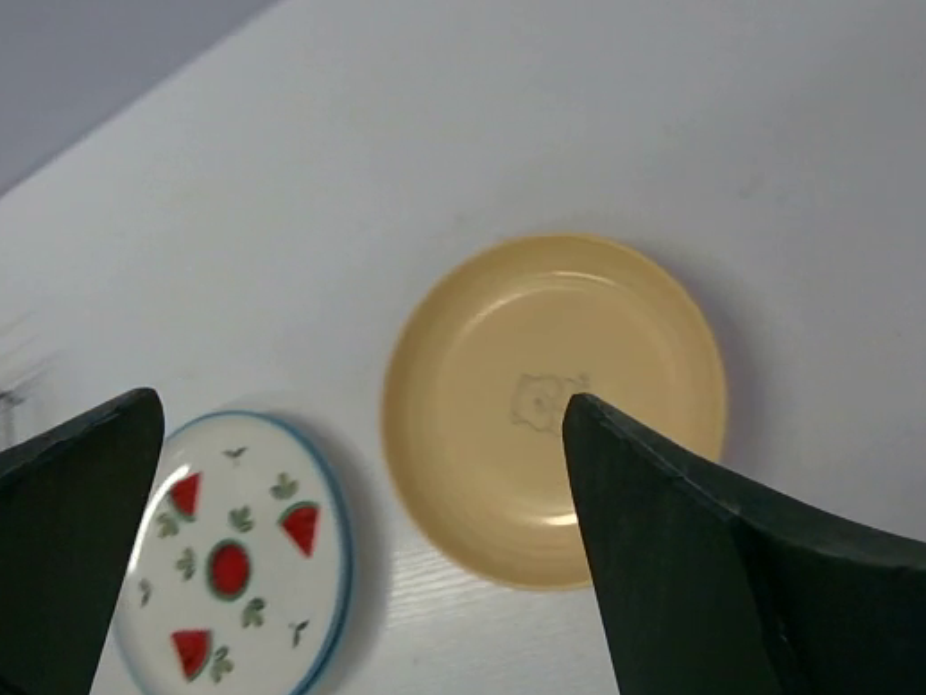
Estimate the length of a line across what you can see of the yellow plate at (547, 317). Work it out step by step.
Physical size ~ 20.0 cm
Edges: (418, 524), (672, 280)
Apparent size = sqrt((672 - 418)**2 + (524 - 280)**2) = 352 px
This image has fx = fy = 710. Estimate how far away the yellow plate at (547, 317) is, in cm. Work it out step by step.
Distance from the camera = focal length * physical size / apparent size = 710 * 20.0 / 352 = 40.3 cm
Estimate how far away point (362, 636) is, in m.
0.440
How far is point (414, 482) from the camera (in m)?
0.431
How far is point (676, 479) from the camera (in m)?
0.095
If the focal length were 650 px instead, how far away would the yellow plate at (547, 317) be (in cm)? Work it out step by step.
Distance from the camera = focal length * physical size / apparent size = 650 * 20.0 / 352 = 36.9 cm
